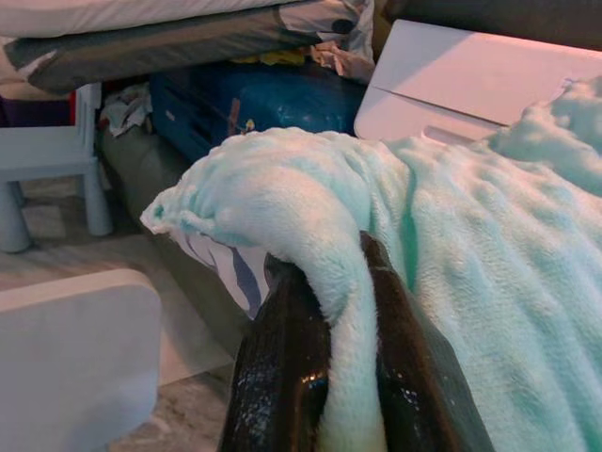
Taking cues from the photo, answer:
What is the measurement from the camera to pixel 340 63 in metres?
0.892

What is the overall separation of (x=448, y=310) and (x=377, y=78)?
1.956 feet

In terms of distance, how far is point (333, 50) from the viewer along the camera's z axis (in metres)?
0.899

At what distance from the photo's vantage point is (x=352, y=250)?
0.070 meters

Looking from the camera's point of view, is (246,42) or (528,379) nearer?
(528,379)

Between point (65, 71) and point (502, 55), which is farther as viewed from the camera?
point (65, 71)

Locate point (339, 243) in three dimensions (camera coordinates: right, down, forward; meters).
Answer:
(0.006, 0.003, 0.069)

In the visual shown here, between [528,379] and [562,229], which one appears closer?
[528,379]

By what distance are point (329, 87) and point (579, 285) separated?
740mm

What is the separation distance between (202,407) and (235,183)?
98.2 centimetres

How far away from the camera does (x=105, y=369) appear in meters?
0.361

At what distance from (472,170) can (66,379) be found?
37.5 centimetres

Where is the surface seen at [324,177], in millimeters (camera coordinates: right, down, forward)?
(5, -12, 100)

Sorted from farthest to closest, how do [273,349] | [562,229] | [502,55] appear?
[502,55] → [562,229] → [273,349]

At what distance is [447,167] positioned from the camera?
0.134m

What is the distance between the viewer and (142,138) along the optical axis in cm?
105.0

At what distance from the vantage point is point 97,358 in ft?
1.150

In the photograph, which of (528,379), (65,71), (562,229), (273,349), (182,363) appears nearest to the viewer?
(273,349)

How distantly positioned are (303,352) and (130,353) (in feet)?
1.207

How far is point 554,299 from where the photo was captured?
0.297ft

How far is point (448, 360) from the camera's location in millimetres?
64

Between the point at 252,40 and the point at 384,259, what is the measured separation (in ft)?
2.372

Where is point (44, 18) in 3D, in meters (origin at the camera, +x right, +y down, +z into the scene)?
(-0.396, -0.315, 0.585)
